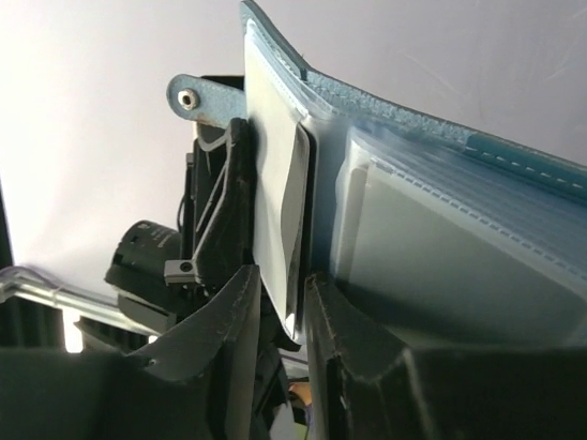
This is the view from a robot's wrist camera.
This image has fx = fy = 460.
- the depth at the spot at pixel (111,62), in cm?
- roughly 62.2cm
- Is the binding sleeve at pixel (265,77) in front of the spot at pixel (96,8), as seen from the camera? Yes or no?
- yes
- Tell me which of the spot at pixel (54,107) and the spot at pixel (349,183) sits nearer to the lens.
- the spot at pixel (349,183)
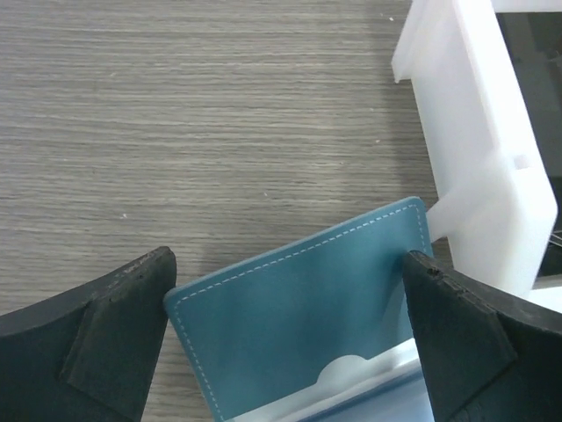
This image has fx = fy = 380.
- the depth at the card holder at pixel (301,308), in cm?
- roughly 13.5cm
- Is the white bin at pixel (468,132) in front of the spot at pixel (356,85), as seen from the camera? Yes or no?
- yes
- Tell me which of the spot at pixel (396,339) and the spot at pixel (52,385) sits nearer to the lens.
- the spot at pixel (52,385)
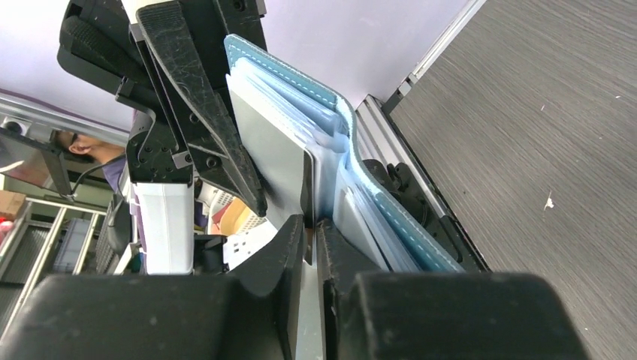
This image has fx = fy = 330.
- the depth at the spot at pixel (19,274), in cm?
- roughly 302.0cm
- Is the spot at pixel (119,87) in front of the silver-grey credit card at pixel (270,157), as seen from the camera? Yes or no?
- no
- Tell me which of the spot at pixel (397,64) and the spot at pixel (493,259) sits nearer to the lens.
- the spot at pixel (493,259)
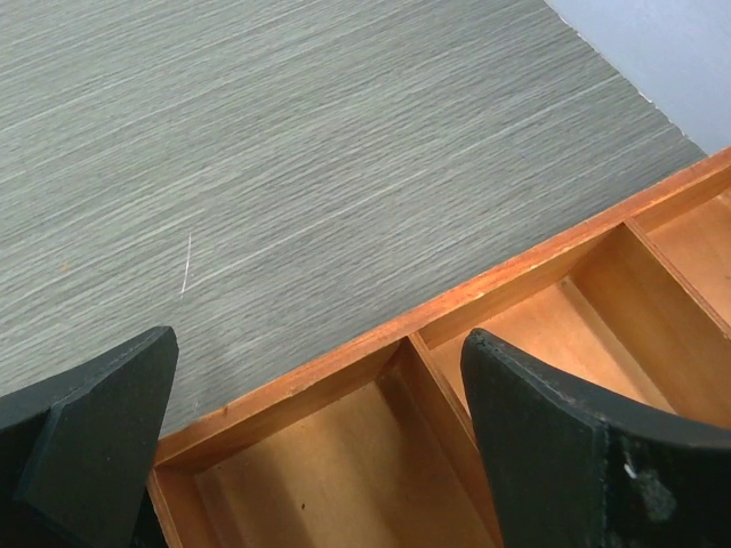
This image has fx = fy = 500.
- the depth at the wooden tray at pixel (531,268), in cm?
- roughly 16.1cm
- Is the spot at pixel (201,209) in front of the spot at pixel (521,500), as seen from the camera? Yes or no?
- no
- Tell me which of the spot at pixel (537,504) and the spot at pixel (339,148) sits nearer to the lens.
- the spot at pixel (537,504)
